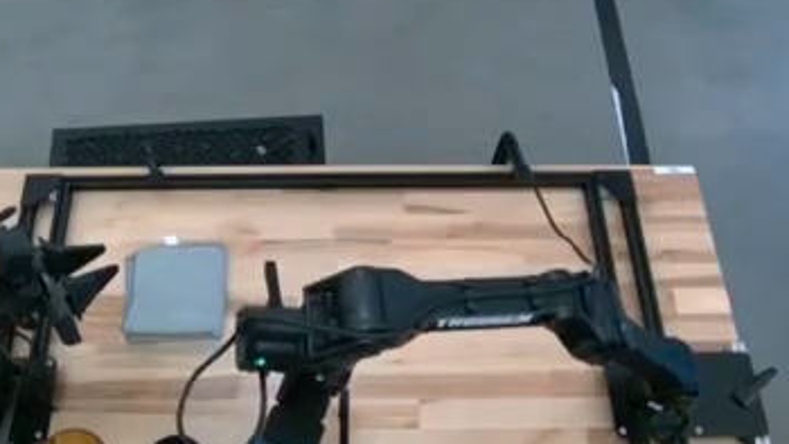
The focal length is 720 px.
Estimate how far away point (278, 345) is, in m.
0.676
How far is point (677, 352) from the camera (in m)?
0.895
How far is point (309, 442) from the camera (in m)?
0.752
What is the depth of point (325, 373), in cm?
73.8
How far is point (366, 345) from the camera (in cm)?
63.9
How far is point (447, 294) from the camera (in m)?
0.657
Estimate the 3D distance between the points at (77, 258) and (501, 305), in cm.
53.1
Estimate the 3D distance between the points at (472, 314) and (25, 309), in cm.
51.5
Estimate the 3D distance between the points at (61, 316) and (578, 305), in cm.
53.7
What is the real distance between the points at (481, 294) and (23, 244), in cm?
49.9
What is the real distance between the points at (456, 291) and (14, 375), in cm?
59.6
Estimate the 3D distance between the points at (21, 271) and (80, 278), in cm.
6.8
